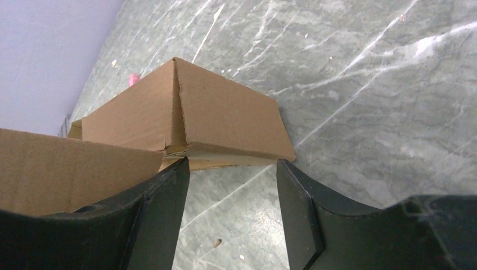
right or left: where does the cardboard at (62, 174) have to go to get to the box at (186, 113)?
right
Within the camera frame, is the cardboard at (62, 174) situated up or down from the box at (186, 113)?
down
